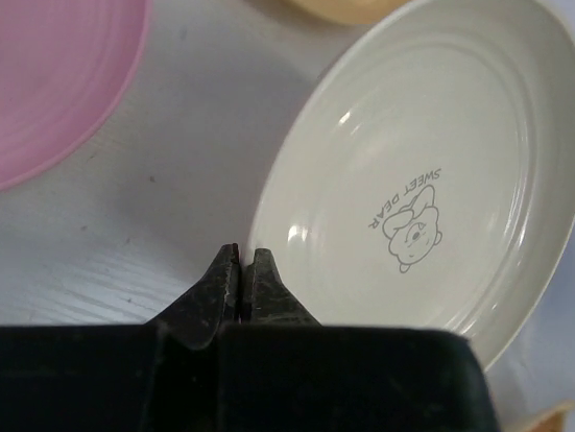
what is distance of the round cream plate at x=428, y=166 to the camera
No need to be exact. 7 inches.
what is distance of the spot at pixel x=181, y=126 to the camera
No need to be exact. 9 inches.
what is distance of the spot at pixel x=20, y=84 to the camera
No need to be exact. 7 inches.
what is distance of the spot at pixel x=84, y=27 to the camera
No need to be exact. 7 inches.
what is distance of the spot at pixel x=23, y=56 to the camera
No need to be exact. 7 inches.
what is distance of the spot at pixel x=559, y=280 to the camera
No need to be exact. 18 inches.
